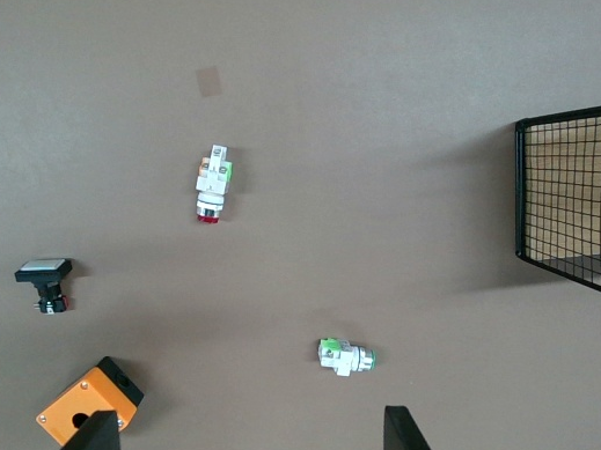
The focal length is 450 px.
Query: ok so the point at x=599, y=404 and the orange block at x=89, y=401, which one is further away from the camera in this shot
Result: The point at x=599, y=404
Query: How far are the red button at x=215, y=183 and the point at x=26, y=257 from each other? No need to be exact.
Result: Roughly 0.25 m
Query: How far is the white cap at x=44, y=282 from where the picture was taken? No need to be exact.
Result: Roughly 0.48 m
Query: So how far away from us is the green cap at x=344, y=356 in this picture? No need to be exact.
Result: Roughly 0.51 m
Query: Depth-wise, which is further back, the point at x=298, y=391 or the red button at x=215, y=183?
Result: The point at x=298, y=391
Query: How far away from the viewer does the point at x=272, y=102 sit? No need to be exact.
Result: Roughly 0.50 m
